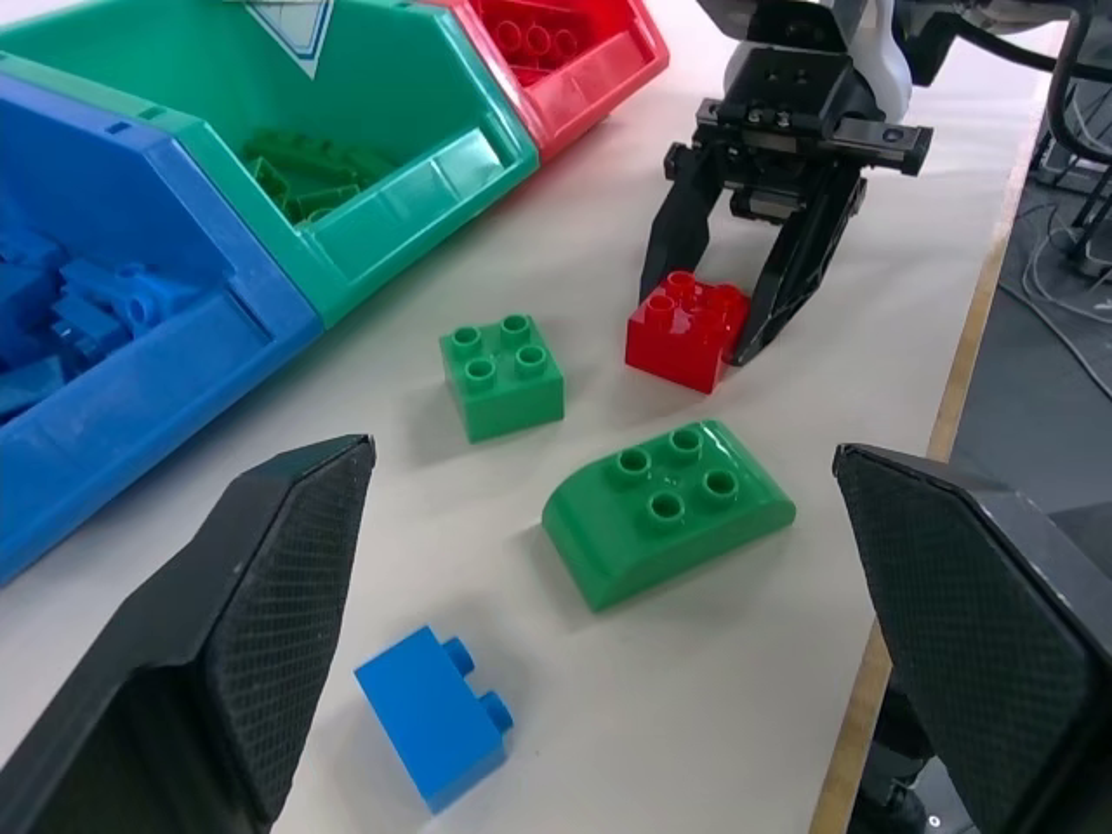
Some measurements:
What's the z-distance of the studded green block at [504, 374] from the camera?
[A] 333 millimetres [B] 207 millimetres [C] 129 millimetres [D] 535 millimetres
B
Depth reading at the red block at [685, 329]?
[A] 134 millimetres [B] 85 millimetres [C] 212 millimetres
C
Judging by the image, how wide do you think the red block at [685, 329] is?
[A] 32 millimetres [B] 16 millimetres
A
